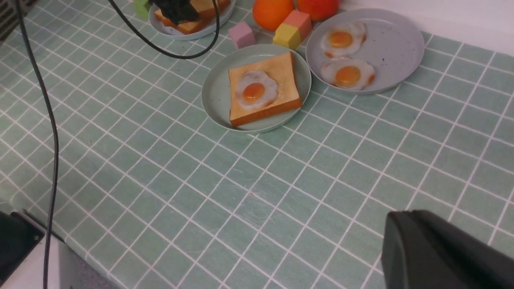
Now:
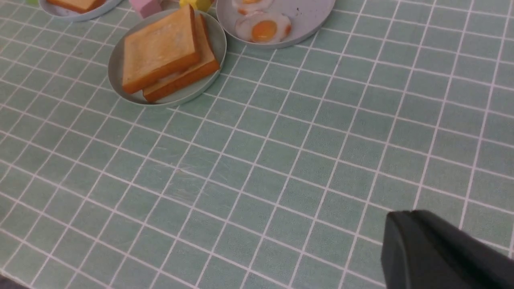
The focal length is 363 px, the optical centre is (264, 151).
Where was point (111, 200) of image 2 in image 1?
[189, 210]
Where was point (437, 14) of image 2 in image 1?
out of view
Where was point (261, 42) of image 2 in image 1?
[343, 87]
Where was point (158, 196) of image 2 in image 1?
[229, 214]
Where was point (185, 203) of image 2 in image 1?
[252, 226]
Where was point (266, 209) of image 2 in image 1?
[327, 247]
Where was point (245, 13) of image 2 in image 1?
[331, 56]
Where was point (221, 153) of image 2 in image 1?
[291, 185]
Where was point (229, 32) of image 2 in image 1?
[314, 73]
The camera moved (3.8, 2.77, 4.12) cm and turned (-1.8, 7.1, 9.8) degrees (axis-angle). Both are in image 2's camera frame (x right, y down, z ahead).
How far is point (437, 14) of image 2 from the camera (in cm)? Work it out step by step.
In image 1: out of view, so can't triangulate
Depth by eye ≈ 52.1 cm
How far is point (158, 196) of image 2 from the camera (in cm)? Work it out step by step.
In image 1: (229, 214)
Lens distortion: small
Without the rotation = (229, 214) rotated by (1.8, -7.1, -9.8) degrees = (194, 212)
Disparity in x = 194 − 158 = 36 px
Pixels from centre = 194 − 264 = -70 px
Depth = (focal length × move right − pixels from centre × move ahead) ÷ disparity = (363 × 3.8 − (-70) × 4.12) ÷ 36 = (1379.4 − (-288.4)) ÷ 36 = 1667.8 ÷ 36 = 46.3 cm
